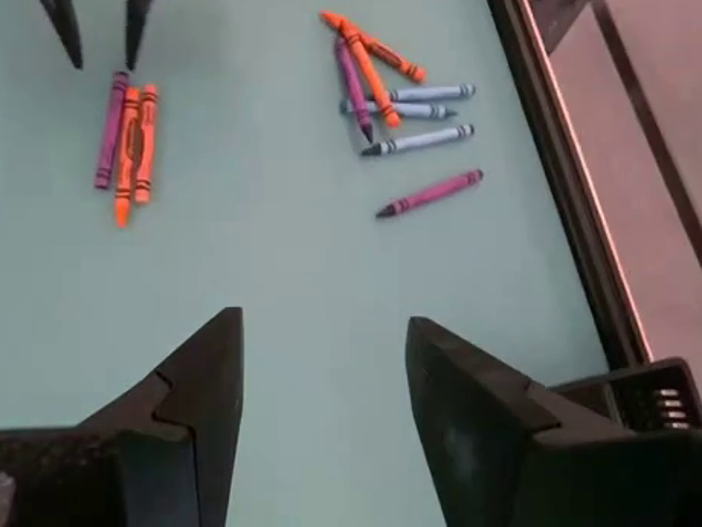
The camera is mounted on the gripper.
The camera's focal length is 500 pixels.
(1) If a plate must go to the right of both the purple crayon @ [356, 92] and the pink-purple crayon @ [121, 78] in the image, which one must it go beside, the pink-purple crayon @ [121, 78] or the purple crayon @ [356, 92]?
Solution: the purple crayon
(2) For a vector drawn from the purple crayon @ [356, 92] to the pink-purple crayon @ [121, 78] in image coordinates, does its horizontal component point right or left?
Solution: left
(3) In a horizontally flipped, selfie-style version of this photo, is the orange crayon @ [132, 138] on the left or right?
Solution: right
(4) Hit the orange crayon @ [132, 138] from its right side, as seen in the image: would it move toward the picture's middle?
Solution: no
